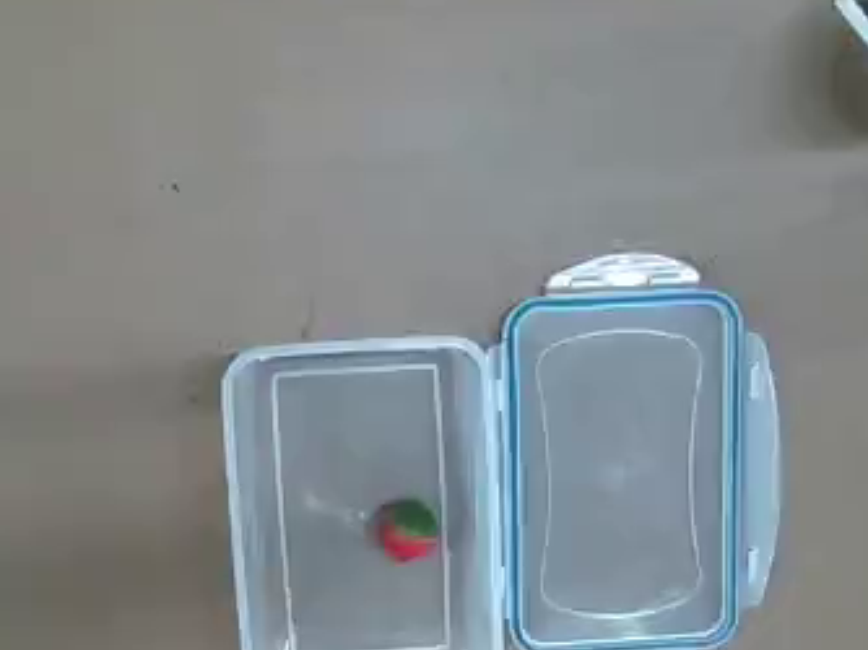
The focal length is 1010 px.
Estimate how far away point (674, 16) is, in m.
0.521
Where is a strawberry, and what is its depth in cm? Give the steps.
Pixel: (404, 529)
Opposite edges: (372, 531), (437, 531)
Apparent size = 437 - 372 = 65 px
True size ≈ 3.5 cm
Depth = focal length × true size / apparent size = 1010 × 3.5 / 65 = 54.4 cm
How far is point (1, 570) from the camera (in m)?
0.553
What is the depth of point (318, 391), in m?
0.544
